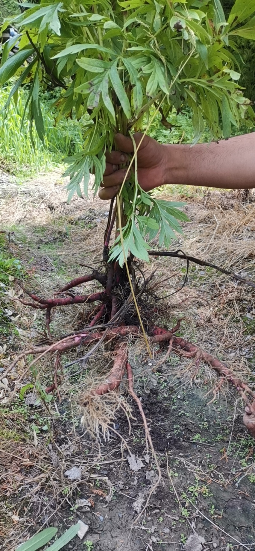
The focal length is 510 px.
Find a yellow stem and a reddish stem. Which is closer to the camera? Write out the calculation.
Yellow stem: pixel (129, 277), depth ≈ 71.0 cm
Reddish stem: pixel (110, 227), depth ≈ 87.3 cm
Depths: 71.0 < 87.3
Closer: yellow stem
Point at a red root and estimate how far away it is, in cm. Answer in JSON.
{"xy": [63, 300], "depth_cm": 89.8}
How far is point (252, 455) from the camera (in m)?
0.839
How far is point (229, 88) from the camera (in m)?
0.659
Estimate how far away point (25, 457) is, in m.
0.795
